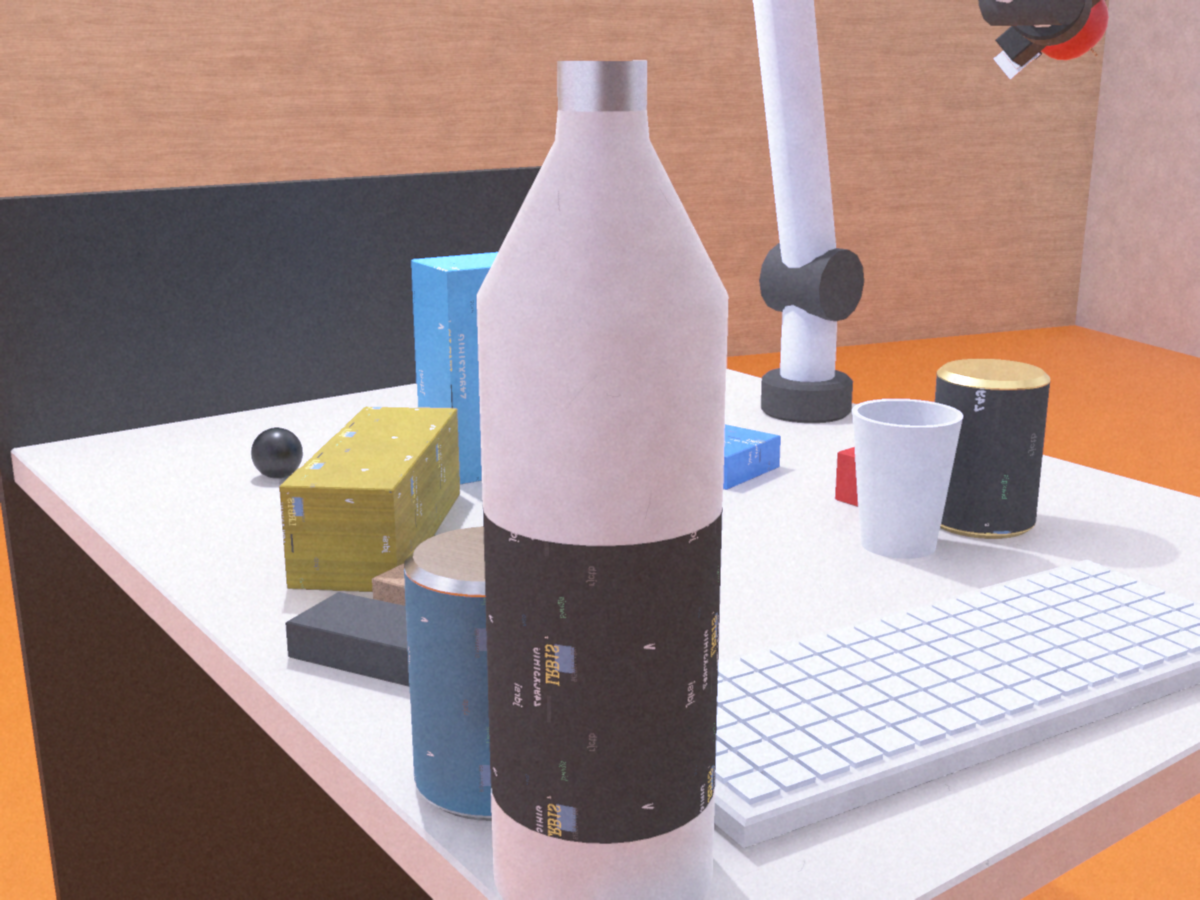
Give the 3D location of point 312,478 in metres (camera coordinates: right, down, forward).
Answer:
(-0.175, 0.017, 0.794)

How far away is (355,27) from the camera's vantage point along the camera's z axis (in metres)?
3.495

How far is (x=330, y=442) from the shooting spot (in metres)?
0.869

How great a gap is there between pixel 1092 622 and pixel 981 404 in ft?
0.627

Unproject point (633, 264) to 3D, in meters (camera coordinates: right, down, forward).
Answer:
(0.011, -0.060, 0.420)

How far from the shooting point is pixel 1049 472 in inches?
40.32

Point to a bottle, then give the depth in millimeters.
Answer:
(602, 515), 435 millimeters

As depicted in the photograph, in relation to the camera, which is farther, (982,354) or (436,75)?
(982,354)

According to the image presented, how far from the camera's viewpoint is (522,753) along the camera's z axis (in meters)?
0.473

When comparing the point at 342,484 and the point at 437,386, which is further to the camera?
the point at 437,386

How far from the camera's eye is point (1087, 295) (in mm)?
4601

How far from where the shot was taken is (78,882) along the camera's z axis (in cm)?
121.5

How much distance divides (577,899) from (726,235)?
3707 millimetres

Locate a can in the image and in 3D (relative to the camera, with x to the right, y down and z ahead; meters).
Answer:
[994,446], at (0.260, -0.002, 0.860)

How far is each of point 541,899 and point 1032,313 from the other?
4434mm

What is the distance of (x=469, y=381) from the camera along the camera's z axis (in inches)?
38.51

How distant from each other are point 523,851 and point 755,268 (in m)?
3.759

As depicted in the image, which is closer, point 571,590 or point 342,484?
point 571,590

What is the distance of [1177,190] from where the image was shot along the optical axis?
4175mm
